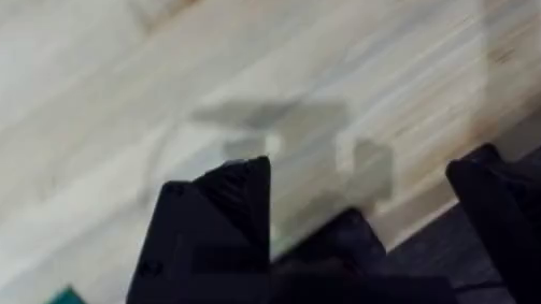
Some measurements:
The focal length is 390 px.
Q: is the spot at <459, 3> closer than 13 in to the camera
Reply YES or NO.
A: NO.
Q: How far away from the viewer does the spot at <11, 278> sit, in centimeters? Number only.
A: 44.4
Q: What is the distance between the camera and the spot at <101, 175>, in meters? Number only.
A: 0.442
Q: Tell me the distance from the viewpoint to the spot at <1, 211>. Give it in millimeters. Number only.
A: 439
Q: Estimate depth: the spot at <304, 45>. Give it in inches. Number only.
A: 17.5
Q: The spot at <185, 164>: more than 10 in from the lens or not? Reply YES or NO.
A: YES.
